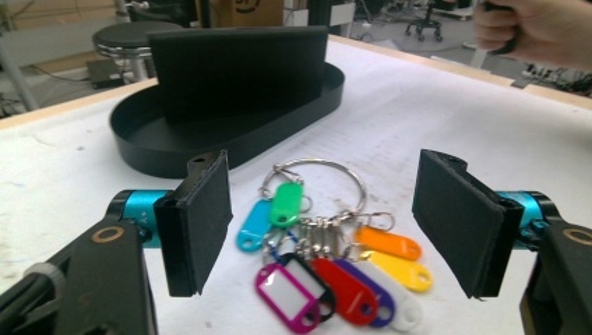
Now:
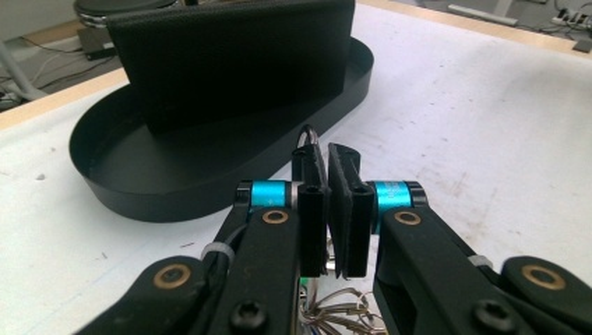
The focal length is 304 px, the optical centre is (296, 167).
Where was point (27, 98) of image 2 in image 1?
hidden
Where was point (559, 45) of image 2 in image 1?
[501, 81]
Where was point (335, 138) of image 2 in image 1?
[312, 133]
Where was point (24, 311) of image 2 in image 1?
[74, 226]
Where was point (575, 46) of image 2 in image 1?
[513, 83]
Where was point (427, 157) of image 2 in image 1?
[381, 147]
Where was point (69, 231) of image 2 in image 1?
[104, 181]
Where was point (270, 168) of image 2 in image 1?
[258, 145]
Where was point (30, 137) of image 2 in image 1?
[70, 122]
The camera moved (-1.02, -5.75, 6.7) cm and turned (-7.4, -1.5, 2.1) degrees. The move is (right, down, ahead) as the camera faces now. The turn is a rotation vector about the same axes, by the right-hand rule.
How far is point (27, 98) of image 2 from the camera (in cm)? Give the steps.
Match in image 1: hidden, so can't triangulate
Estimated depth ≈ 138.4 cm
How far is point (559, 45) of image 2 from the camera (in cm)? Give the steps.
Match in image 1: (501, 81)
Lens distortion: small
Without the rotation = (501, 81) rotated by (7.4, 1.5, -2.1) degrees = (519, 26)
Disparity in x = 519 − 559 = -40 px
Pixels from centre = 519 − 296 = 223 px
Depth = (focal length × move right − pixels from centre × move ahead) ÷ disparity = (304 × (-1.02) − 223 × 6.7) ÷ (-40) = (-310.08 − 1494.1) ÷ (-40) = -1804.18 ÷ (-40) = 45.1 cm
